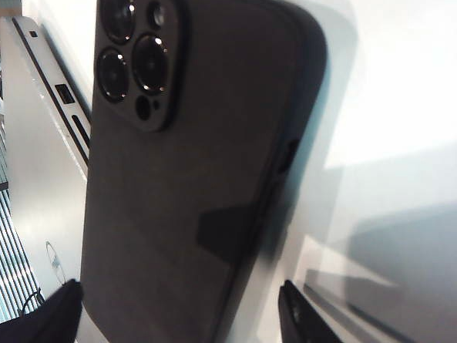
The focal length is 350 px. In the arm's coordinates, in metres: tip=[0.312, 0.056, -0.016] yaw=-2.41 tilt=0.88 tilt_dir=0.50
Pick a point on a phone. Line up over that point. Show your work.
Phone: pixel (209, 67)
Going straight down, the gripper lands at: (219, 273)
Gap right in the picture: about -0.006 m
Gap up in the picture: about 0.059 m
Picture right, in the arm's axes = (cos(yaw), sin(yaw)) = (cos(-2.41), sin(-2.41)) = (-0.744, -0.668)
Picture up, in the arm's axes = (-sin(yaw), cos(yaw)) = (0.668, -0.744)
Move = gap right * picture right + gap up * picture up = -0.006 * (-0.744, -0.668) + 0.059 * (0.668, -0.744) = (0.044, -0.040) m
New position = tip + move = (0.312, 0.056) + (0.044, -0.040) = (0.356, 0.016) m
Distance to move = sqrt(0.044^2 + (-0.040)^2) = 0.059 m
Lined up before moving (within 0.02 m)? 0.059 >= 0.02, so no
